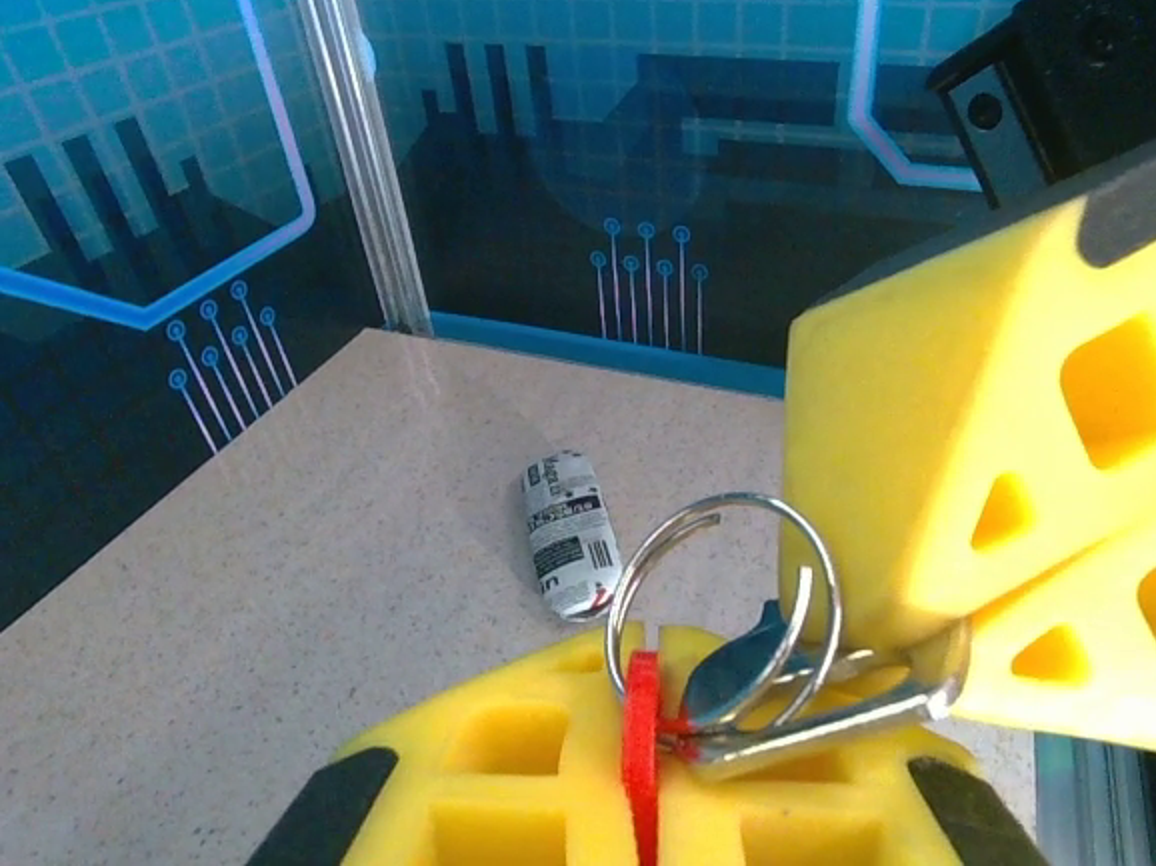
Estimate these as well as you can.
In the camera image, the small white printed cylinder at (565, 539) is present on which side of the flat silver metal strip: left or right?
Left

Suppose another picture is butted against this photo's left edge. Is the flat silver metal strip nearer that shared border than the opposite edge?
No

In normalised coordinates running from -1 at the left edge to +1 at the right edge, is the small dark grey metal key at (757, 645)'s horizontal coordinate positive or negative?
Positive

If a zoomed-in crop is centered on the small dark grey metal key at (757, 645) and I want it on the small white printed cylinder at (565, 539) instead, which way do I slide the crop, right or left?
Left

